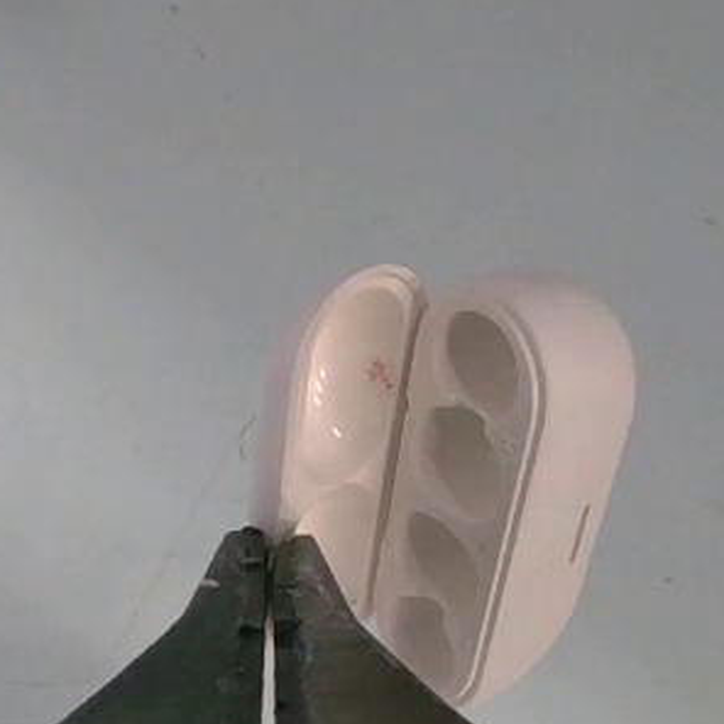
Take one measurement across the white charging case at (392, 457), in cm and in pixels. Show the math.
Real span ≈ 4.8 cm
Edge pixels: (260, 419), (601, 518)
Apparent span = sqrt((601 - 260)^2 + (518 - 419)^2) = 355 px
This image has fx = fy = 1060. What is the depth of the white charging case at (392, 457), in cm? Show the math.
Depth = focal length * real span / apparent span = 1060 * 4.8 / 355 = 14.3 cm
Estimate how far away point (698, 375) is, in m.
0.317
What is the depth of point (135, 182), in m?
0.340
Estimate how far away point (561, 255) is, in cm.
31.6
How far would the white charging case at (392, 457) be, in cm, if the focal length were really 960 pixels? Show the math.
Depth = focal length * real span / apparent span = 960 * 4.8 / 355 = 13.0 cm
